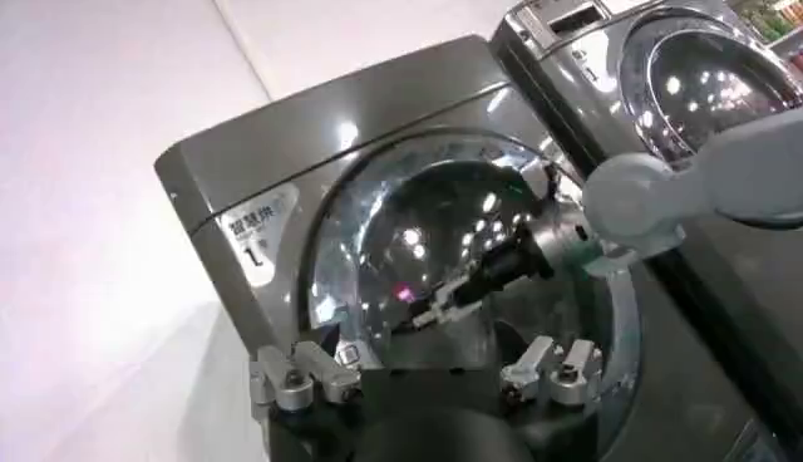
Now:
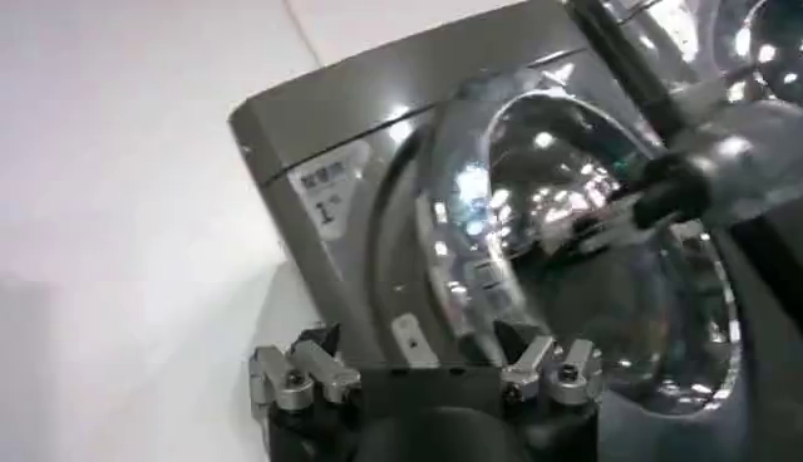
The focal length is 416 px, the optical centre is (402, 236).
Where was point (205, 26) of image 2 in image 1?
[143, 52]
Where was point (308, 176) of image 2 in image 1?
[236, 221]
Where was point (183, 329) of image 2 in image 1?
[125, 368]
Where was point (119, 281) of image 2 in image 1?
[52, 322]
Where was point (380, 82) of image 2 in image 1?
[309, 124]
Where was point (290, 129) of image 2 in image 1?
[217, 175]
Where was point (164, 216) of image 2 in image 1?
[103, 250]
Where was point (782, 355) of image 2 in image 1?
[686, 367]
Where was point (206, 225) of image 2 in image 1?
[148, 257]
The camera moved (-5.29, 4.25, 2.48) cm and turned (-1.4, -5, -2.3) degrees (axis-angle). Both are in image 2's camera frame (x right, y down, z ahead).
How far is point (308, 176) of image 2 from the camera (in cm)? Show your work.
Match in image 1: (236, 221)
Lens distortion: small
With the camera's turn undone = (236, 221) rotated by (1.4, 5, 2.3) degrees = (277, 206)
Shift in x = 277 − 308 = -31 px
Pixels from centre = 277 − 402 = -125 px
Depth = (focal length × move right − pixels from centre × move ahead) ÷ shift = (416 × (-5.29) − (-125) × 2.48) ÷ (-31) = (-2200.64 − (-310)) ÷ (-31) = -1890.64 ÷ (-31) = 61.0 cm
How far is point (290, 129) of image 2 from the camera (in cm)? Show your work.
Match in image 1: (217, 175)
Lens distortion: small
With the camera's turn undone = (217, 175) rotated by (1.4, 5, 2.3) degrees = (261, 160)
Shift in y = 160 − 129 = 31 px
Pixels from centre = 160 − 236 = -76 px
Depth = (focal length × move down − pixels from centre × move ahead) ÷ shift = (416 × 4.25 − (-76) × 2.48) ÷ 31 = (1768 − (-188.48)) ÷ 31 = 1956.48 ÷ 31 = 63.1 cm
